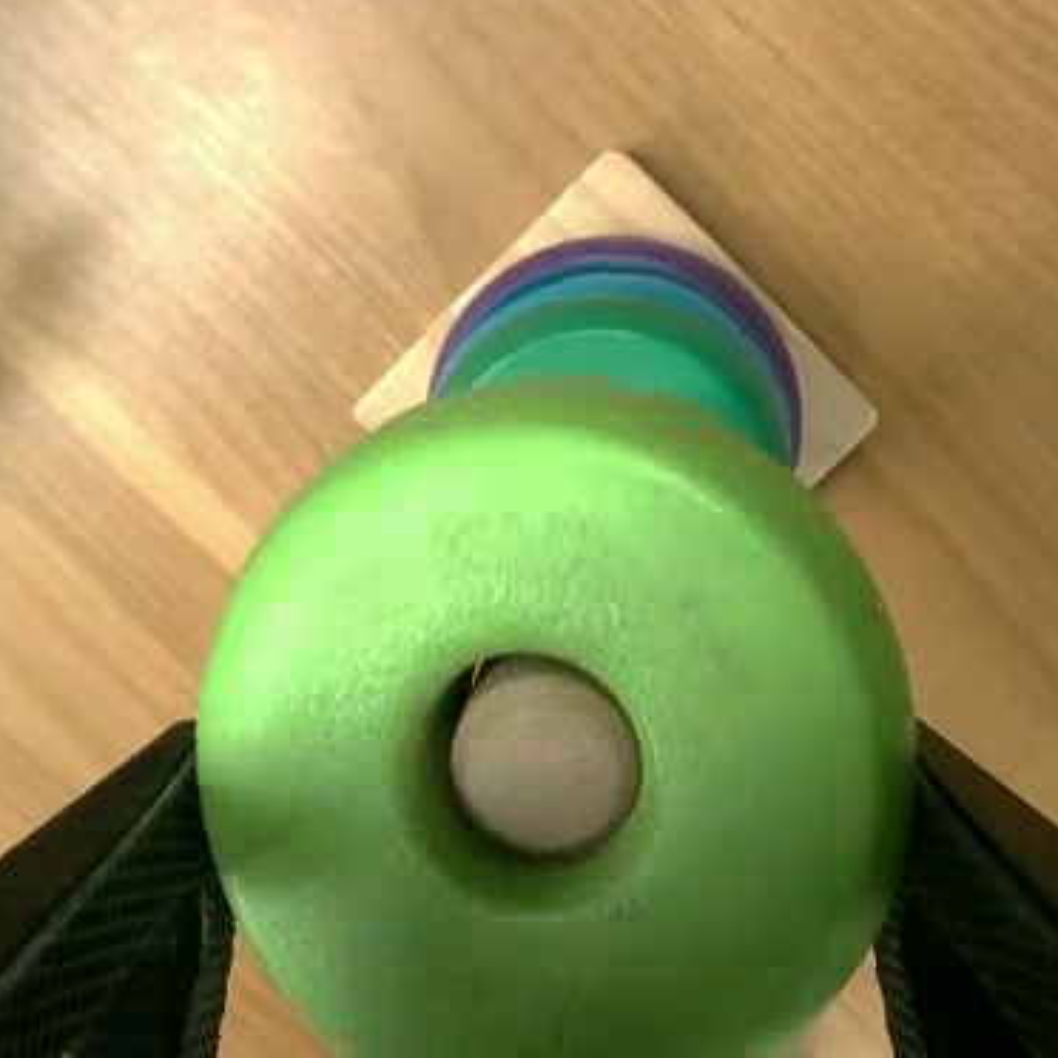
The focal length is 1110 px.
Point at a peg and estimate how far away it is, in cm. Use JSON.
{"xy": [544, 760], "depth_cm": 8.3}
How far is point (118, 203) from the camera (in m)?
0.264
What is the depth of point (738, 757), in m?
0.080
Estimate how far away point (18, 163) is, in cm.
26.4
